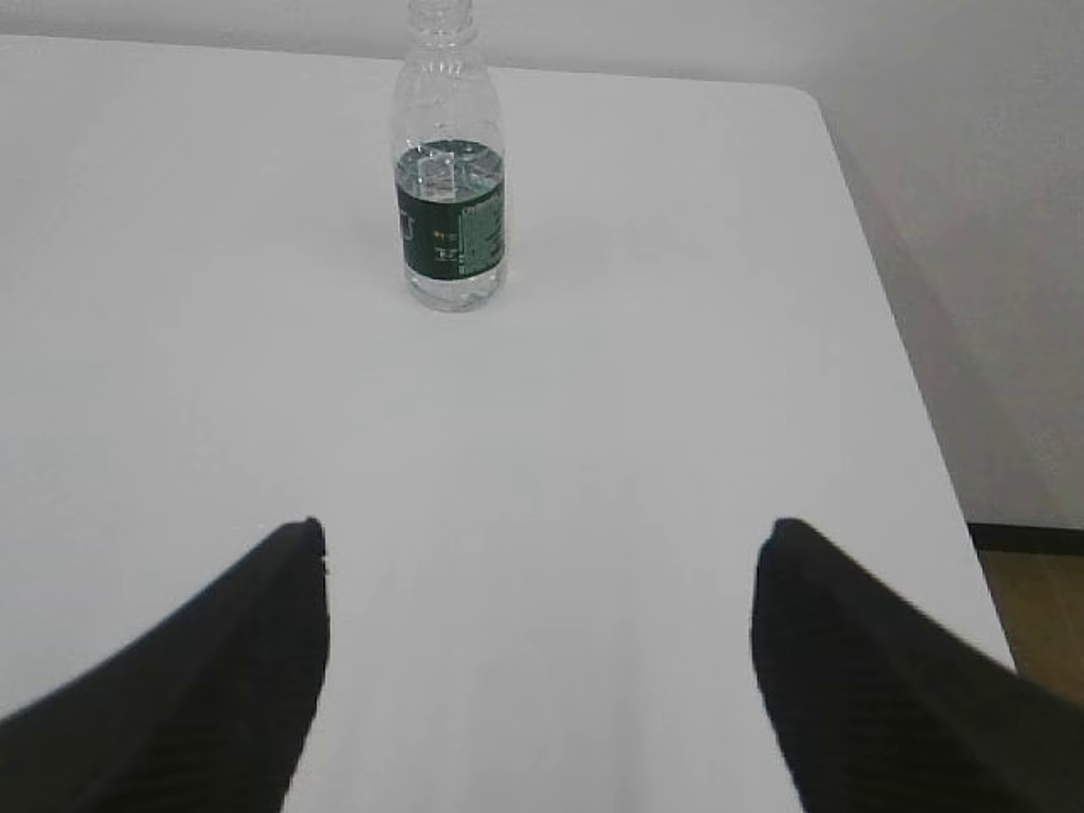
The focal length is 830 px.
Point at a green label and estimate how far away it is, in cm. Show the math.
Position in the image: (453, 241)
Edge pixels: (402, 234), (503, 229)
Size in pixels = sqrt((503 - 402)**2 + (234 - 229)**2) = 101 px
Actual size ~ 5.8 cm
Distance from the camera = focal length * actual size / size in pixels = 830 * 5.8 / 101 = 47.7 cm
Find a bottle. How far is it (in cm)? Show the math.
Position in the image: (446, 109)
Edge pixels: (392, 156), (503, 154)
Size in pixels = sqrt((503 - 392)**2 + (156 - 154)**2) = 111 px
Actual size ~ 6.0 cm
Distance from the camera = focal length * actual size / size in pixels = 830 * 6.0 / 111 = 44.9 cm
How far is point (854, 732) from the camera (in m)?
0.094
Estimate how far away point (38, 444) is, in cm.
42.4
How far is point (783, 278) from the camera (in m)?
0.538
